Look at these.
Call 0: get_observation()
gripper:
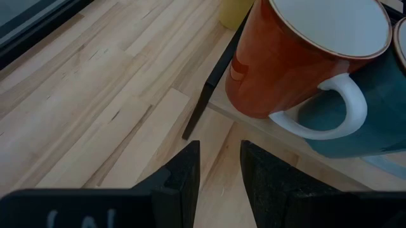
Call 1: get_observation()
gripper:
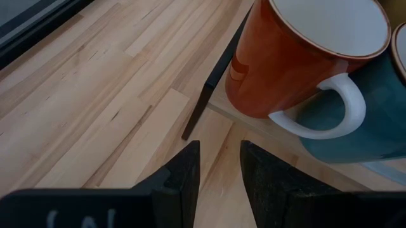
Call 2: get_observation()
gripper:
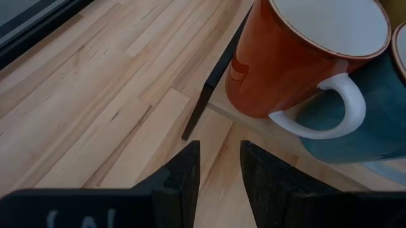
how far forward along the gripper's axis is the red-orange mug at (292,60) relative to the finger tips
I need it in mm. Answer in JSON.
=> {"estimate_mm": 38}
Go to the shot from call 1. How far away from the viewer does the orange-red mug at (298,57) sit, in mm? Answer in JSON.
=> {"estimate_mm": 126}
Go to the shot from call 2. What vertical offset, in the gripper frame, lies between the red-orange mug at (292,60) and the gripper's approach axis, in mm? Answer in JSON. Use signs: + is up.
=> {"up_mm": 44}
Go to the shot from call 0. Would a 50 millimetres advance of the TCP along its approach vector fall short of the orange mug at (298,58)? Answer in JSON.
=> {"estimate": false}
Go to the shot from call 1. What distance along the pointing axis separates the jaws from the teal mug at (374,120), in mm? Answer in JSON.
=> {"estimate_mm": 35}
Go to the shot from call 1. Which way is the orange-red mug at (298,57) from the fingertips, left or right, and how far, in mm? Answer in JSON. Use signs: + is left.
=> {"left_mm": -48}
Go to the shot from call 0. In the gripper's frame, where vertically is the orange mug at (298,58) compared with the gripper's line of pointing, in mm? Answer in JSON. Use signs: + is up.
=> {"up_mm": 46}
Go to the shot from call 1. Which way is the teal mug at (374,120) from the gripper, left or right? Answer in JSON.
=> {"estimate": "right"}
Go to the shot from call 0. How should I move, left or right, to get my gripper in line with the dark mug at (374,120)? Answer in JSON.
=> {"estimate": "right"}
